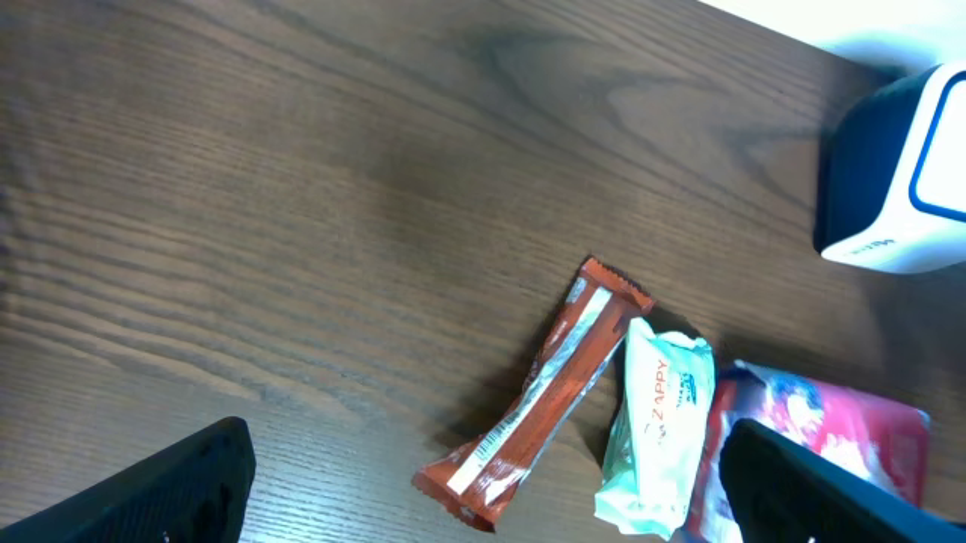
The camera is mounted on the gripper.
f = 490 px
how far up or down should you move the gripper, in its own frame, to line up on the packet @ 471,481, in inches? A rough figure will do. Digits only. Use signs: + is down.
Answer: 5
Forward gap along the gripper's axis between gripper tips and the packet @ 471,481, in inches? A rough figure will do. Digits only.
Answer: 4
